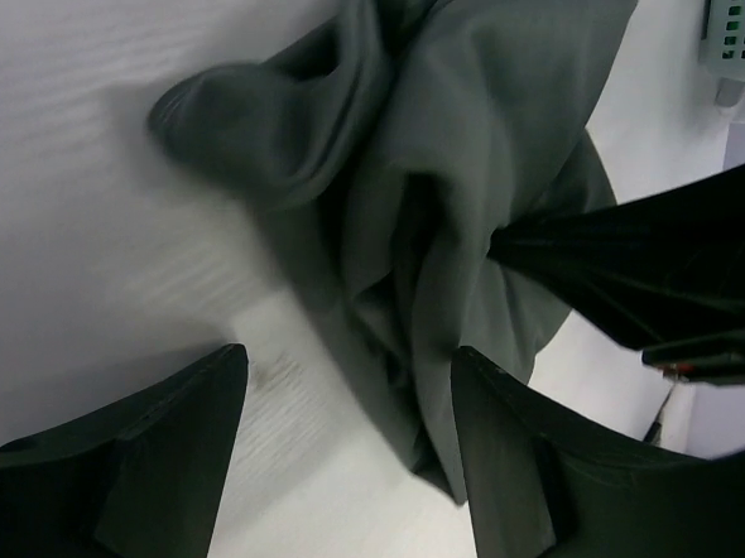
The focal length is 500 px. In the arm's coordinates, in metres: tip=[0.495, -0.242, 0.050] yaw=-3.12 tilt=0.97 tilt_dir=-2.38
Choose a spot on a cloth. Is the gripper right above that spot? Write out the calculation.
Cloth: pixel (431, 112)
Spot straight below the gripper: (303, 338)
Offset right in the picture: about 0.011 m
Offset up in the picture: about 0.068 m
Picture right, in the arm's axes = (cos(yaw), sin(yaw)) = (cos(-3.12), sin(-3.12)) = (-1.000, -0.022)
Picture up, in the arm's axes = (-sin(yaw), cos(yaw)) = (0.022, -1.000)
Move = offset right * picture right + offset up * picture up = 0.011 * (-1.000, -0.022) + 0.068 * (0.022, -1.000) = (-0.010, -0.068) m
Goal = tip + move = (0.495, -0.242) + (-0.010, -0.068) = (0.485, -0.310) m
Distance to move = sqrt((-0.010)^2 + (-0.068)^2) = 0.069 m
Lined up (within 0.02 m)? 0.069 >= 0.02, so no
